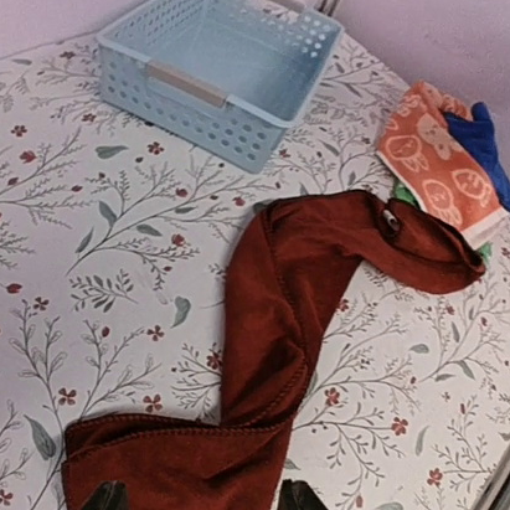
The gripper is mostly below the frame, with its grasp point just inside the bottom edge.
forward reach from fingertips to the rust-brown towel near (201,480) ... 12.1 centimetres
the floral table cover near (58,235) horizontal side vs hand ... left
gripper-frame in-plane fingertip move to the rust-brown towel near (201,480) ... left by 0.1 centimetres and down by 14.6 centimetres
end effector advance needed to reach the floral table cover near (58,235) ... 26.4 centimetres
